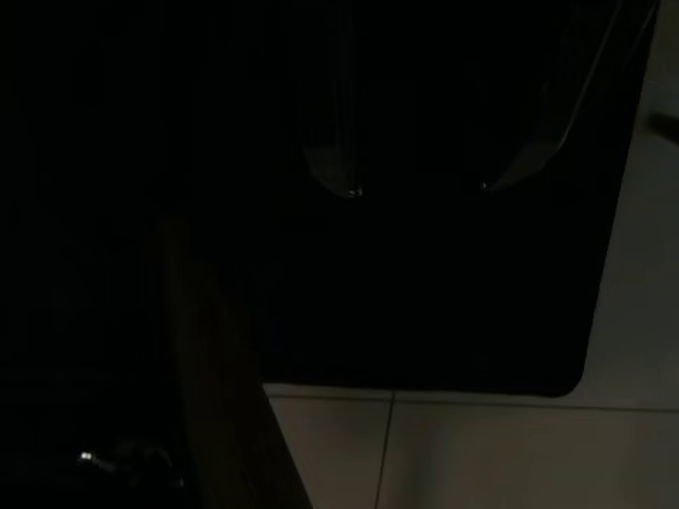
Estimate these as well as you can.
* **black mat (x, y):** (457, 311)
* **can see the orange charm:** False
